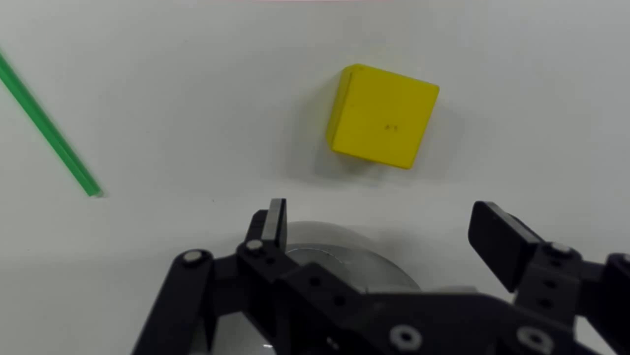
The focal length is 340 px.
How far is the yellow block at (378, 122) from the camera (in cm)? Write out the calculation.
Real size ~ 4.9 cm
Edge pixels: (369, 159), (392, 73)
Apparent size = sqrt((392 - 369)**2 + (159 - 73)**2) = 89 px
Distance = focal length * real size / apparent size = 340 * 4.9 / 89 = 18.7 cm
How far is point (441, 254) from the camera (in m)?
0.266
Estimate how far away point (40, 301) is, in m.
0.269
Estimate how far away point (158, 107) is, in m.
0.232
